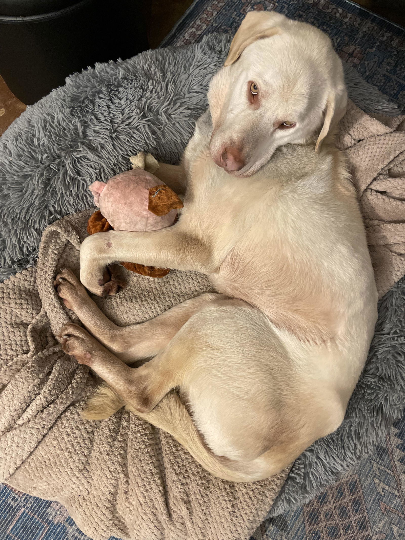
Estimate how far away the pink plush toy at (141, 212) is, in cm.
73.5
